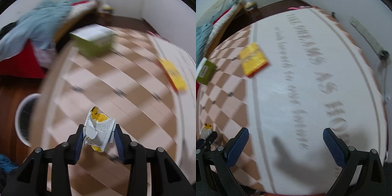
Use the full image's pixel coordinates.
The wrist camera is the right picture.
Measured in 3D, the distance from the table located at (301, 90) to the spot at pixel (358, 123) is 11.7 cm.
The depth at the table located at (301, 90) is 15.9 cm.
Between the spot at pixel (295, 115) and the spot at pixel (333, 124), the distance is 6.3 cm.
The camera's distance to the spot at pixel (303, 170) comes out to 12.2 cm.
The spot at pixel (324, 60) lies at roughly 16.6 cm from the camera.
Out of the spot at pixel (358, 123) and the spot at pixel (313, 44), closest to the camera is the spot at pixel (358, 123).
Relative to the camera, the spot at pixel (232, 35) is deeper than the spot at pixel (295, 115) by 13.1 cm.
